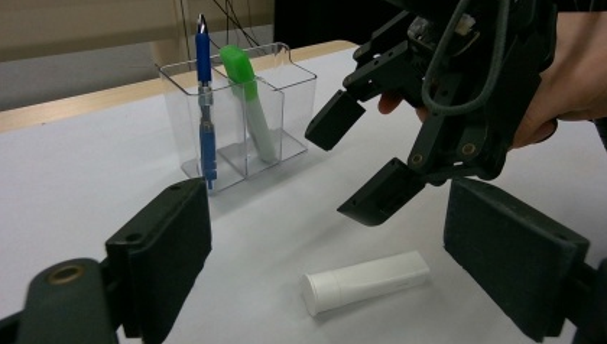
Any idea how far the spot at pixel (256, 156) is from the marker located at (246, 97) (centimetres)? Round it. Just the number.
7
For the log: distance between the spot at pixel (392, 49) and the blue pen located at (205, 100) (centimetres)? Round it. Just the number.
13
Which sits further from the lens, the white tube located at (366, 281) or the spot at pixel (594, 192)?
spot at pixel (594, 192)
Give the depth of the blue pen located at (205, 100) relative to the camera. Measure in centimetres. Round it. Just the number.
23
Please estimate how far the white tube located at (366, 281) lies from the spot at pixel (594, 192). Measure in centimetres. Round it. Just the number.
30
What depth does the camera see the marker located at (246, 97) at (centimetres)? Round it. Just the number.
25
